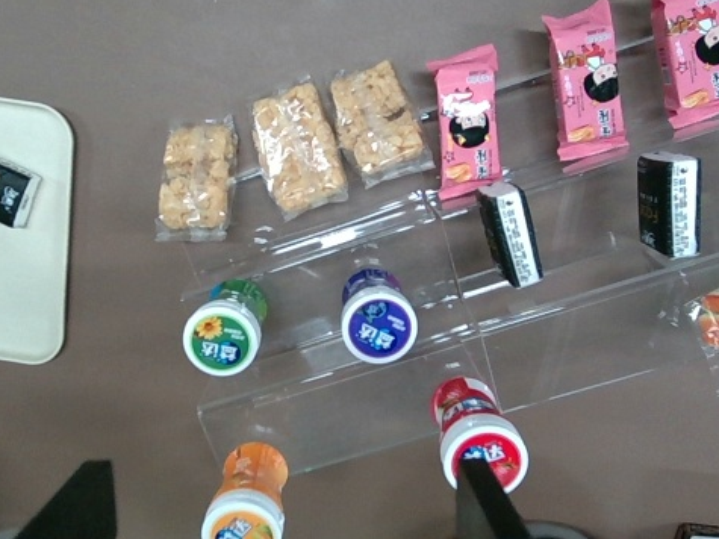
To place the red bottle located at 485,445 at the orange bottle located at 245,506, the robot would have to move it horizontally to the left in the image.
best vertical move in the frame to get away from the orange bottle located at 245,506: up
